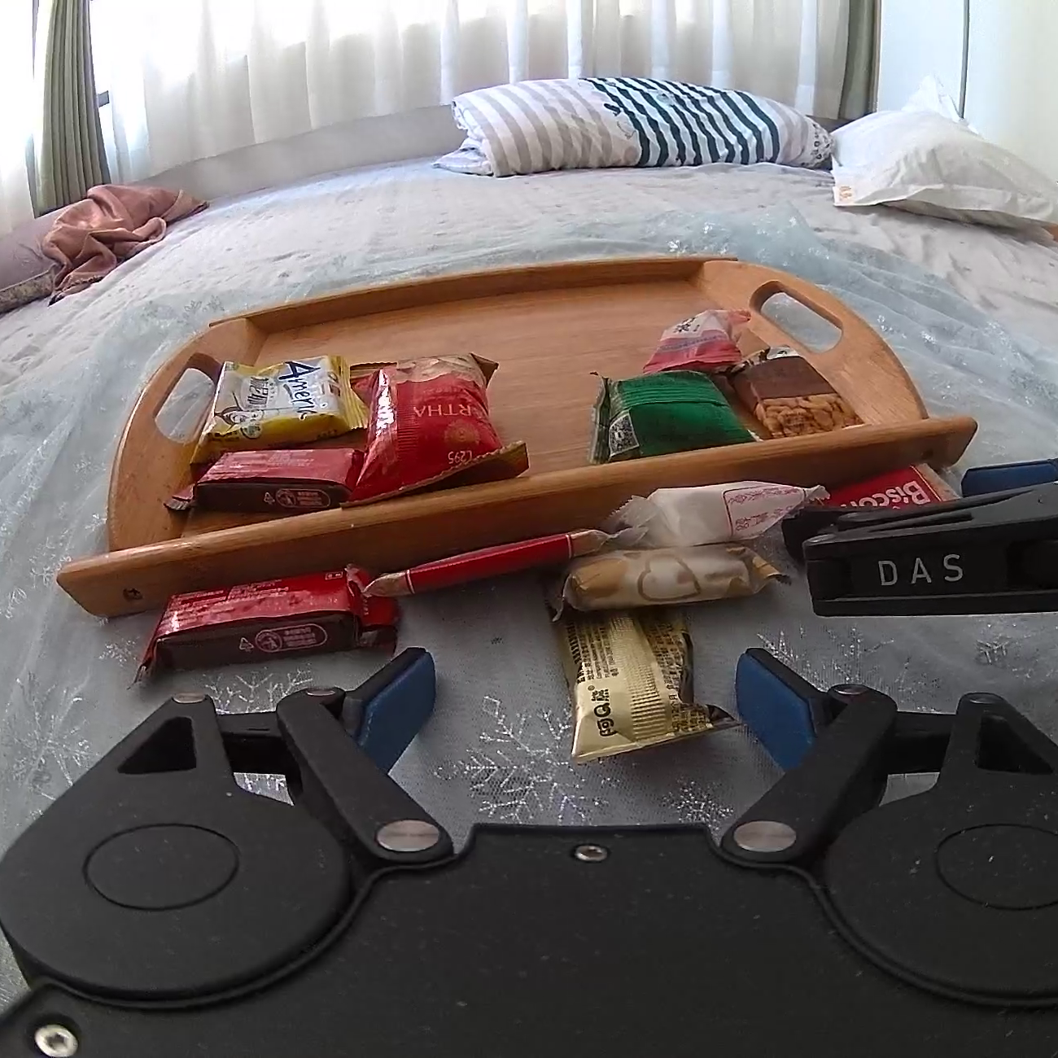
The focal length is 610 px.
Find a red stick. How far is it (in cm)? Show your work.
Pixel: (497, 562)
Endpoints: (365, 589), (612, 538)
Apparent span = √((612 − 365)² + (589 − 538)²) = 252 px
Physical span ≈ 7.4 cm
Depth = focal length × physical span ÷ apparent span = 610 × 7.4 ÷ 252 = 17.9 cm
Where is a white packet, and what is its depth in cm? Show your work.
Pixel: (725, 509)
Endpoints: (604, 523), (799, 508)
Apparent span = √((799 − 604)² + (523 − 508)²) = 196 px
Physical span ≈ 6.0 cm
Depth = focal length × physical span ÷ apparent span = 610 × 6.0 ÷ 196 = 18.7 cm
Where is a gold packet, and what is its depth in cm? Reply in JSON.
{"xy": [636, 684], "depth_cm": 14.1}
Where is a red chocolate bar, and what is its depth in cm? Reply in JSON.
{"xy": [269, 627], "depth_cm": 15.6}
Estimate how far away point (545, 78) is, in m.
1.319
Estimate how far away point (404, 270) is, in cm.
45.2
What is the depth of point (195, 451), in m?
0.218
